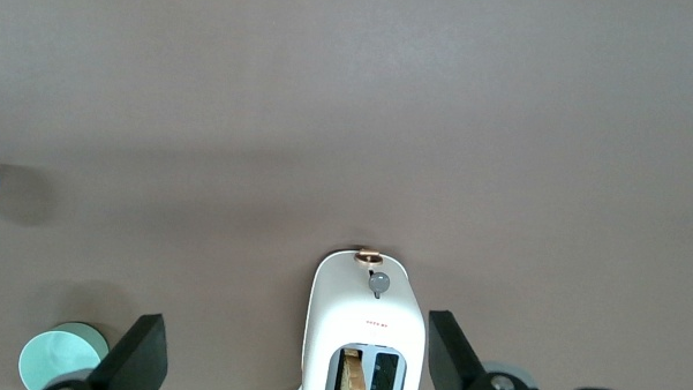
To grasp the toaster at (x=367, y=335), the jaws have to slide right.
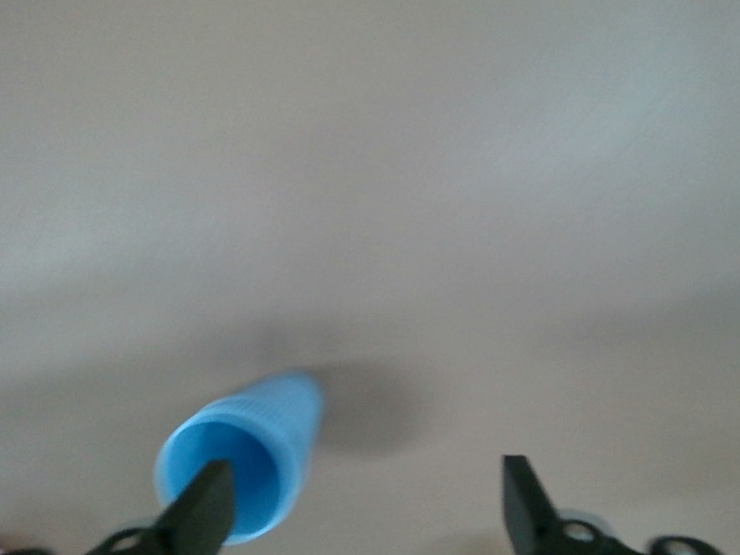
To grasp the cup, the jaws have to slide left.
